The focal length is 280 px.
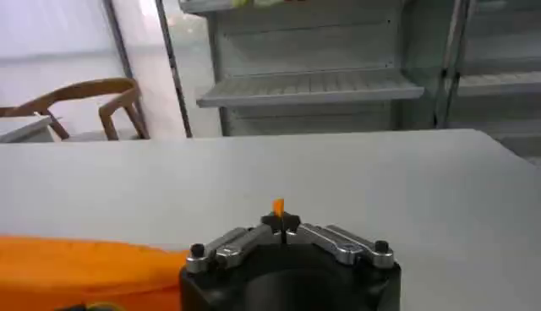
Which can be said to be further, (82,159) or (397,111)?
(397,111)

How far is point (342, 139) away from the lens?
1.827 ft

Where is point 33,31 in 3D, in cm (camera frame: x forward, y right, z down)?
(177.1, -153.5, -82.4)

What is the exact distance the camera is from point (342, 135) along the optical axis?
57.4 cm

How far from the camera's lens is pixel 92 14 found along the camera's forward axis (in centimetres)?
167.2

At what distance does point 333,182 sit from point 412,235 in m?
0.136

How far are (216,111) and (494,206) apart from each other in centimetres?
134.1

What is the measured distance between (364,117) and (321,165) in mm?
1066

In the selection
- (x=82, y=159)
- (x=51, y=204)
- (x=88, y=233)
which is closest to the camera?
(x=88, y=233)

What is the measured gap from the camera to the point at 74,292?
10.50 inches

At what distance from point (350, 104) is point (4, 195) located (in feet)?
4.309

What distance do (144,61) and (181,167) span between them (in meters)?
1.535

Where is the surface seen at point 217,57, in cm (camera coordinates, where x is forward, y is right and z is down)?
(144.9, -29.1, -53.4)

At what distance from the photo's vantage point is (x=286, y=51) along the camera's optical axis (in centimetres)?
138.5

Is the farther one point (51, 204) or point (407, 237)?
point (51, 204)

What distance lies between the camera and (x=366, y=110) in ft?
4.652

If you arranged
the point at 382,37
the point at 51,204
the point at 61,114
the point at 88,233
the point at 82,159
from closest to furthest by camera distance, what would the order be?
the point at 88,233, the point at 51,204, the point at 82,159, the point at 382,37, the point at 61,114

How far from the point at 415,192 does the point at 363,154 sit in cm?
12.7

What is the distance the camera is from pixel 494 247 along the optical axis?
290mm

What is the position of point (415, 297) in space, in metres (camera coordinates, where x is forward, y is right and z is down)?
(0.249, 0.127, 0.122)

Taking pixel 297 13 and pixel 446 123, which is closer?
pixel 446 123

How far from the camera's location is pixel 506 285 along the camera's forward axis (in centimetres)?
25.2

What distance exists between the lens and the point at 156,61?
1.737 meters
